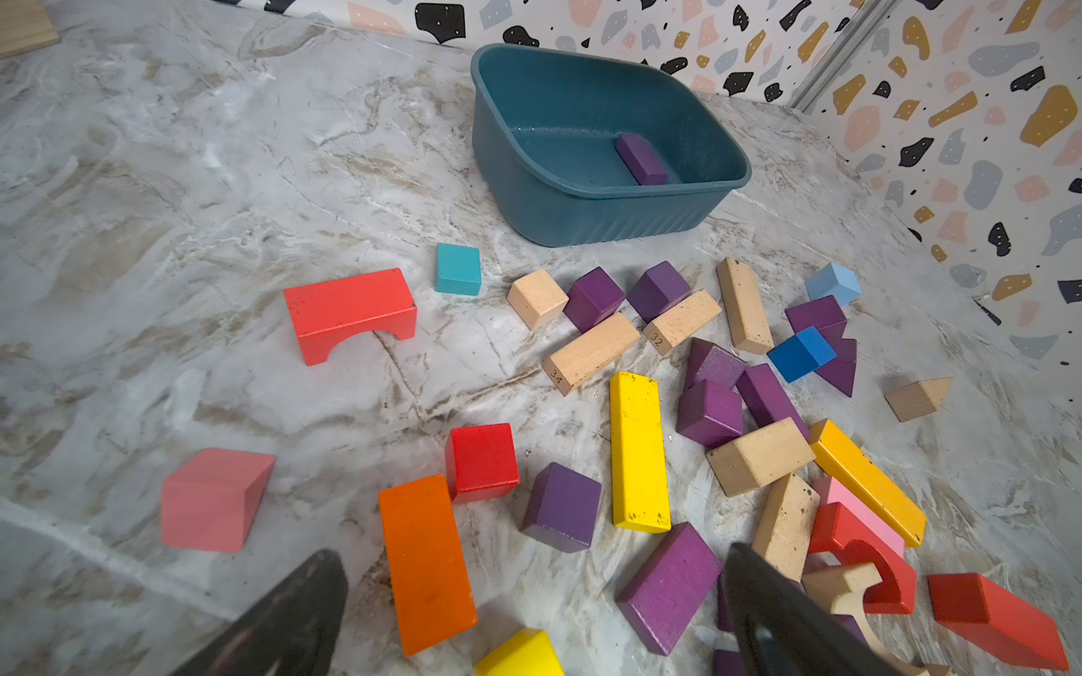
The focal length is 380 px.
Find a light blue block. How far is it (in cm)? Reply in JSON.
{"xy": [456, 259], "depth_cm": 24.8}
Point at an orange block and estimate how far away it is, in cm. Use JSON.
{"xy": [430, 581], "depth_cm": 15.1}
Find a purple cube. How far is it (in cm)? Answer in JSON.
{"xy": [659, 601], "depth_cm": 18.9}
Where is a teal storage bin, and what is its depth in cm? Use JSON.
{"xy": [558, 102], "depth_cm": 36.2}
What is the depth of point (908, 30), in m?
0.543
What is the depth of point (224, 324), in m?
0.197
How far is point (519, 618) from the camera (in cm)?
17.9
